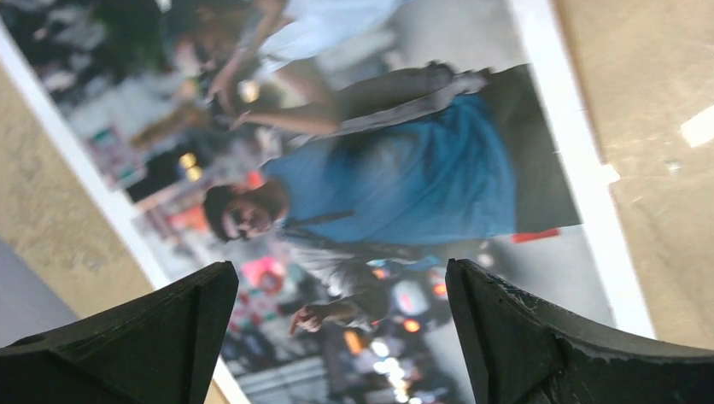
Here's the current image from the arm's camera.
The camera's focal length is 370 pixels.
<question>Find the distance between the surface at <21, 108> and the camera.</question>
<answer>24.8 cm.</answer>
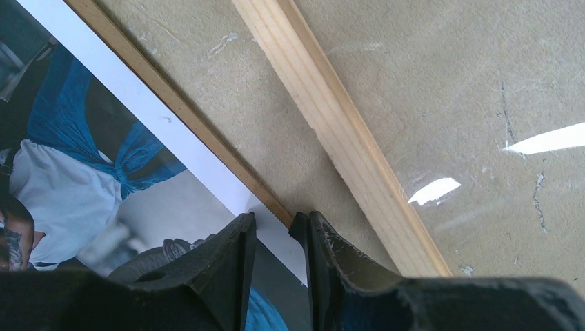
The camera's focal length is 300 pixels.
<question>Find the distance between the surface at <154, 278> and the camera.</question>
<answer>6.7 cm.</answer>
